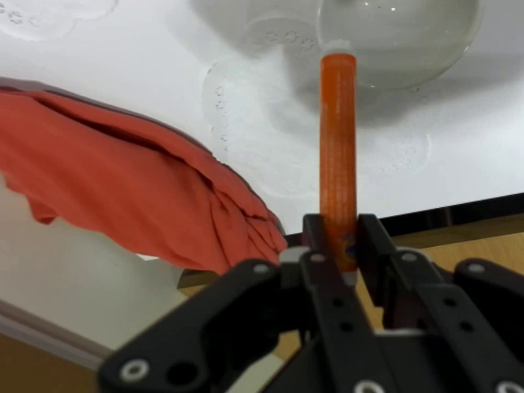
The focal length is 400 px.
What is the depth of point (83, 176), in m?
0.454
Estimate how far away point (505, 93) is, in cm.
35.5
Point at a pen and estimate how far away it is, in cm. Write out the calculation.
Pixel: (337, 137)
Edge pixels: (319, 163), (356, 163)
Size in pixels = 356 − 319 = 37 px
Physical size ≈ 1.6 cm
Distance = focal length × physical size ÷ size in pixels = 400 × 1.6 ÷ 37 = 17.3 cm
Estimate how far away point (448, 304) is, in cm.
9.7
